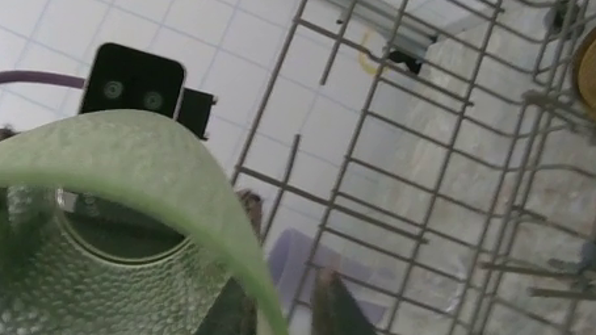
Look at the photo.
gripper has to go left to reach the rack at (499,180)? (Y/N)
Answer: N
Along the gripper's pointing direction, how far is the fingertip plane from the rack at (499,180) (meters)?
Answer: 0.31 m
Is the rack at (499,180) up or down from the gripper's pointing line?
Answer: down
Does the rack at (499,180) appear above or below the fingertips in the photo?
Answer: above
